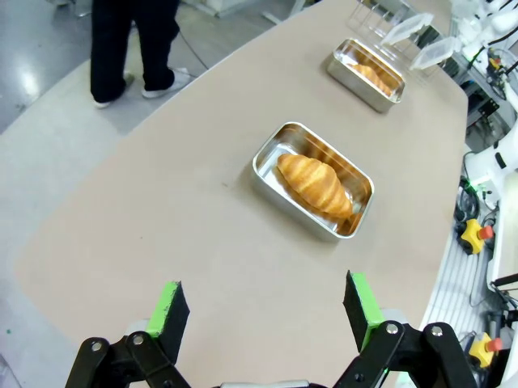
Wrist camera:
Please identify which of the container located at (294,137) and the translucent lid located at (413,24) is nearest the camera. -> The container.
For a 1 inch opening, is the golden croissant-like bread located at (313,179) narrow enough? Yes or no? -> No.
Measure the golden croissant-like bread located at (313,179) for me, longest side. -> 5.4 inches.
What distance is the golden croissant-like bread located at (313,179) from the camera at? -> 17.3 inches.
